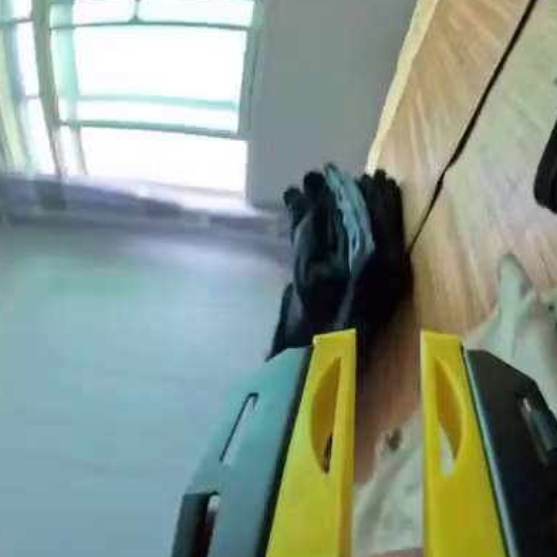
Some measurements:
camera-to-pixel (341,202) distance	2.2 ft
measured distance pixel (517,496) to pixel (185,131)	7.3 ft
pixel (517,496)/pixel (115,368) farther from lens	pixel (115,368)
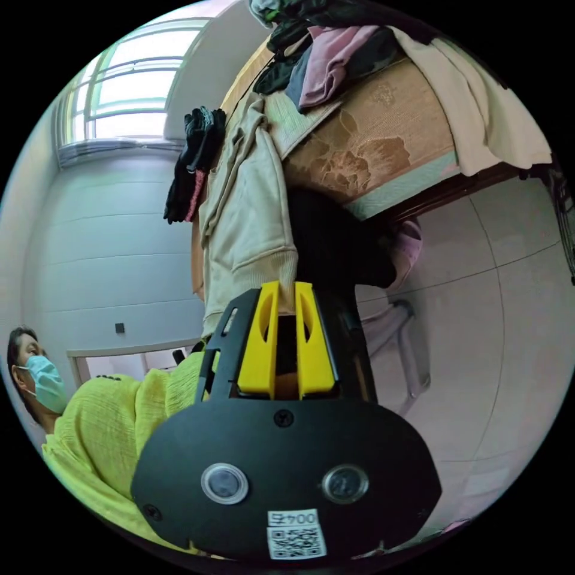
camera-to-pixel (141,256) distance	3.9 ft
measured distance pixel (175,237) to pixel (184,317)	2.6 ft
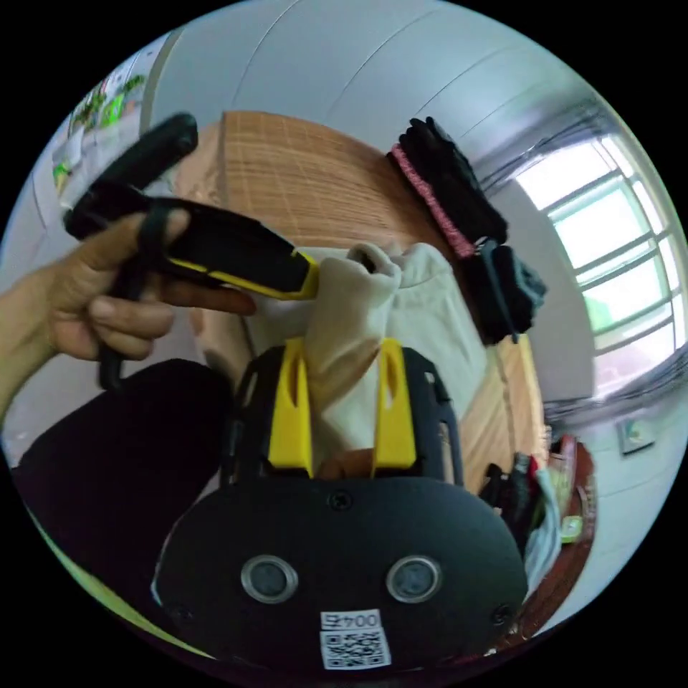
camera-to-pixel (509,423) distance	1.7 ft
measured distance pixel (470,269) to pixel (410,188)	1.1 ft
